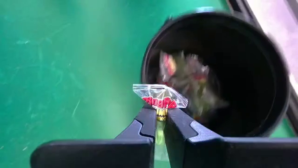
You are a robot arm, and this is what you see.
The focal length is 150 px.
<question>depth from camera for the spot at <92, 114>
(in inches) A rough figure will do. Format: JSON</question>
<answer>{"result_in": 10}</answer>
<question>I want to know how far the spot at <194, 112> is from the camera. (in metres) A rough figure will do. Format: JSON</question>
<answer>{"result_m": 0.22}</answer>
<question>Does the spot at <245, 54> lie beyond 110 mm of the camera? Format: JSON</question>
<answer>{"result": true}</answer>
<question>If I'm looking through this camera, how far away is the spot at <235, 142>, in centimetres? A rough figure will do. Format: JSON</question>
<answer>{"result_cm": 4}</answer>
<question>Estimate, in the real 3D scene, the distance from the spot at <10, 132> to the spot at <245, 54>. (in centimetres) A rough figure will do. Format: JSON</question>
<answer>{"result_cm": 39}</answer>
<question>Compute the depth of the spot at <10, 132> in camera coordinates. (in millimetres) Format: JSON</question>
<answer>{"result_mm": 258}</answer>
